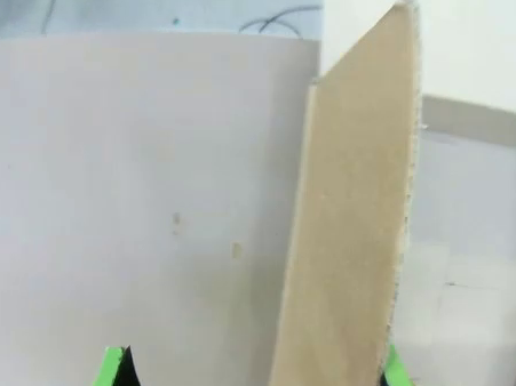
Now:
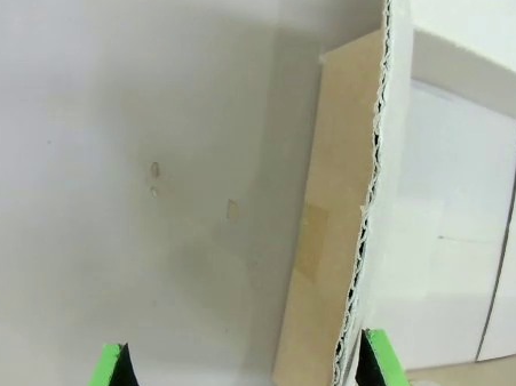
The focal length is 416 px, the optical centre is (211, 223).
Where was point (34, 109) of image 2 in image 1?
[94, 171]
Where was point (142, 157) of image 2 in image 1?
[166, 208]
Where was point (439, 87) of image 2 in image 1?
[440, 132]
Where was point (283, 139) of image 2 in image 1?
[279, 193]
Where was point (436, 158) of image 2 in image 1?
[440, 204]
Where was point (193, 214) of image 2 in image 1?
[204, 253]
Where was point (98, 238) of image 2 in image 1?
[134, 267]
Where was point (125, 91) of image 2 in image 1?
[154, 159]
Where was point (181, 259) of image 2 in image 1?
[194, 289]
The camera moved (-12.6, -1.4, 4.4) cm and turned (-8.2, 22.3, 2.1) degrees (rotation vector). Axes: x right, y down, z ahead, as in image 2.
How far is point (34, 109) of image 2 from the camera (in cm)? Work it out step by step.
Same point in image 1: (94, 171)
Lens distortion: too large to triangulate
Depth ≈ 24.7 cm
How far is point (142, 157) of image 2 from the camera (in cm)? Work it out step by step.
Same point in image 1: (166, 208)
Lens distortion: small
Corrected for the turn = (166, 208) rotated by (8.2, -22.3, -2.1) degrees = (-19, 146)
Disparity in x = -19 − 142 = -161 px
Pixels from centre = -19 − 211 = -230 px
Depth = (focal length × move right − pixels from centre × move ahead) / disparity = (416 × (-12.6) − (-230) × 4.4) / (-161) = (-5241.6 − (-1012)) / (-161) = -4229.6 / (-161) = 26.3 cm
